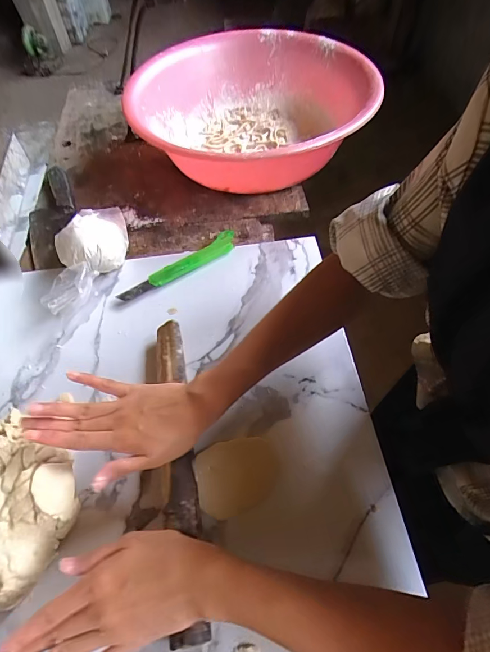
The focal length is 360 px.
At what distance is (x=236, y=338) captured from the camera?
0.458 metres

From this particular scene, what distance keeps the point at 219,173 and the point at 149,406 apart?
1.173ft

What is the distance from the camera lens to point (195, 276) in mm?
508

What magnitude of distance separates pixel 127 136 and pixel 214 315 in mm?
491

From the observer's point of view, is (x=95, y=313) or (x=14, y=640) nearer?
(x=14, y=640)

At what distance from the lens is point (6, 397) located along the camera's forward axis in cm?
43.2

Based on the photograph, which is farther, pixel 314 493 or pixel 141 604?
pixel 314 493

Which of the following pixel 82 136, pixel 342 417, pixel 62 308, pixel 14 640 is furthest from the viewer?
pixel 82 136

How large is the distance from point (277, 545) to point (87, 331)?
0.340 m

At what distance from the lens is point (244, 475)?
37.3 centimetres

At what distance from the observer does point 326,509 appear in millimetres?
356

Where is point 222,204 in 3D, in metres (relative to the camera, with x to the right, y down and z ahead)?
(-0.038, -0.206, 0.607)

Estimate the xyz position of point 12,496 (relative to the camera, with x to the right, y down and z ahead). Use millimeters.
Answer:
(-204, 151, 316)

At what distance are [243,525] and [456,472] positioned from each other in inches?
9.84

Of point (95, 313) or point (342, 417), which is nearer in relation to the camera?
point (342, 417)

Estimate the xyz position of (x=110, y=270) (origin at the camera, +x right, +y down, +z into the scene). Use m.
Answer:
(-0.194, -0.080, 0.516)

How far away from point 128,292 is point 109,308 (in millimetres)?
35

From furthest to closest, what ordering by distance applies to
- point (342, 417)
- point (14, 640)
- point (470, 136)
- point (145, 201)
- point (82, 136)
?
1. point (82, 136)
2. point (145, 201)
3. point (342, 417)
4. point (14, 640)
5. point (470, 136)

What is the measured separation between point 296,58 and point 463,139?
621 millimetres

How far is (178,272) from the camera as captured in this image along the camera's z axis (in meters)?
0.505

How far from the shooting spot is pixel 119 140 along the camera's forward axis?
28.97 inches

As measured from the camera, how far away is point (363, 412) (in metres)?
0.402

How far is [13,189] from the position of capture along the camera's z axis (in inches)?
74.56
